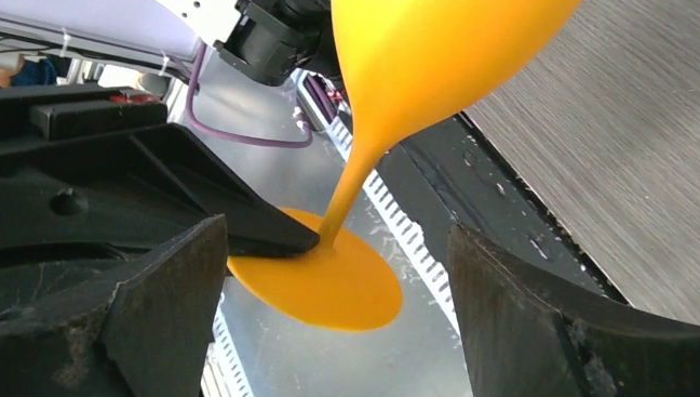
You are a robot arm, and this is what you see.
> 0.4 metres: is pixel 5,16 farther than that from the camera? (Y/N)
Y
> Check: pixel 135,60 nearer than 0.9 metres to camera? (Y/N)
Y
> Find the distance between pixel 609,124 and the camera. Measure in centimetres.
34.3 centimetres
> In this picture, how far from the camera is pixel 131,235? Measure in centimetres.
14.6 centimetres
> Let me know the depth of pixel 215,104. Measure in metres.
0.734 metres
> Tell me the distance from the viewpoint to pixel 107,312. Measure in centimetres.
7.7 centimetres
